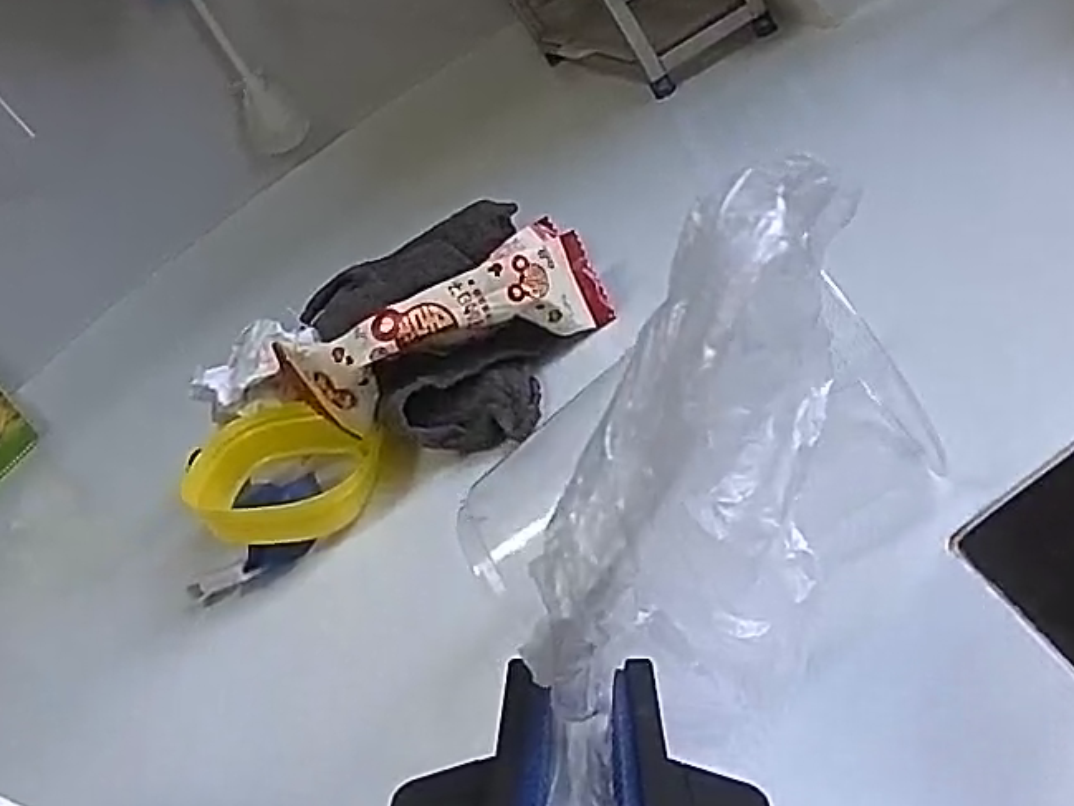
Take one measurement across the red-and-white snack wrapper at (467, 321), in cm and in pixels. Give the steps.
Actual span ≈ 11.0 cm
Edge pixels: (309, 398), (589, 263)
Apparent span = √((589 - 309)² + (398 - 263)²) = 311 px
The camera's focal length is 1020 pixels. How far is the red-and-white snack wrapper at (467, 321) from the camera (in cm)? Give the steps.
Depth = focal length × actual span / apparent span = 1020 × 11.0 / 311 = 36.1 cm
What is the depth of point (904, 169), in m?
0.34
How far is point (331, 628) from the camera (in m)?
0.31
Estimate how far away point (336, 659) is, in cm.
29.8
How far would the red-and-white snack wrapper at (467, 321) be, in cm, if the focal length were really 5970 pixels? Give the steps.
Depth = focal length × actual span / apparent span = 5970 × 11.0 / 311 = 211.2 cm
